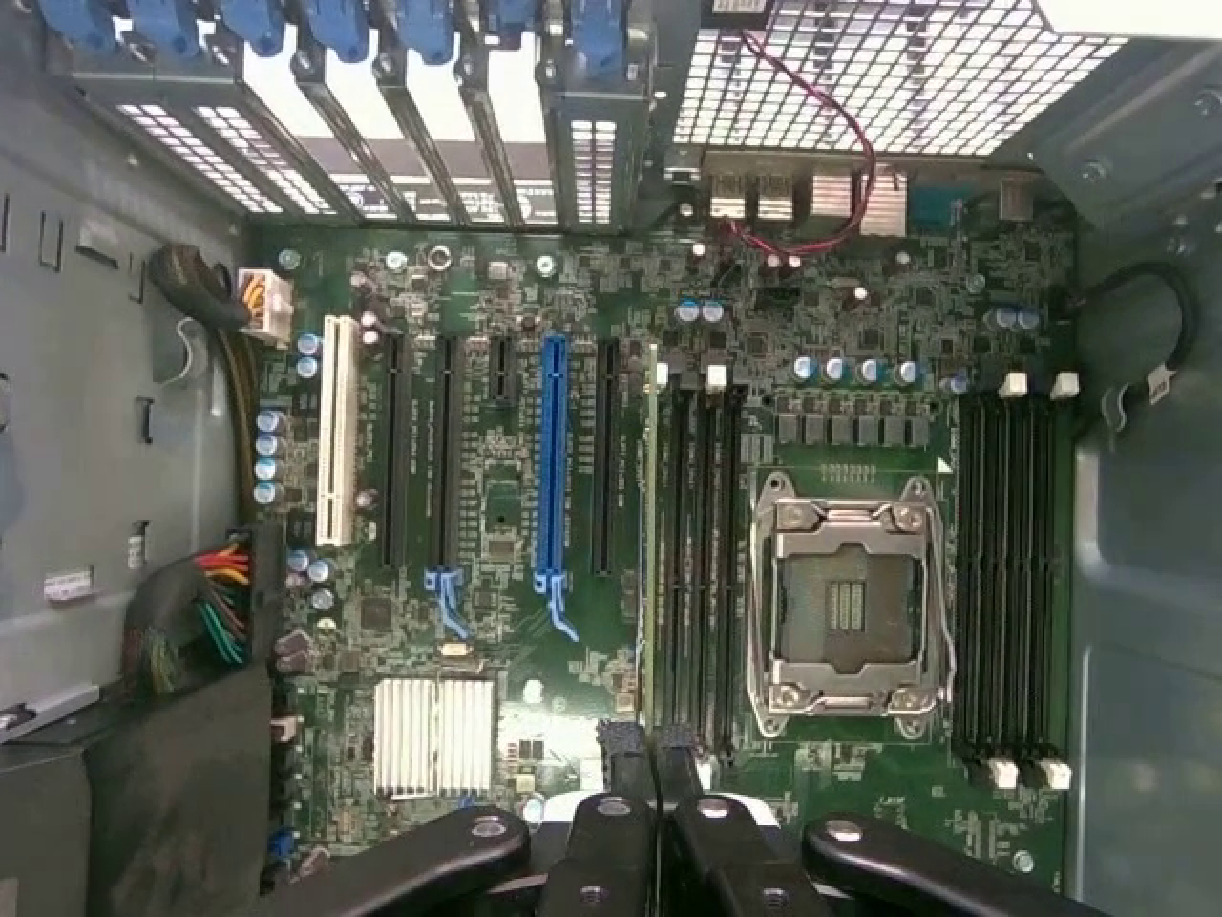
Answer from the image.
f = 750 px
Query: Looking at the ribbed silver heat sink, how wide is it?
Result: Close to 4.5 centimetres.
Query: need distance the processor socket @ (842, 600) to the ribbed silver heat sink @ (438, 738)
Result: Around 16.5 centimetres, point to point.
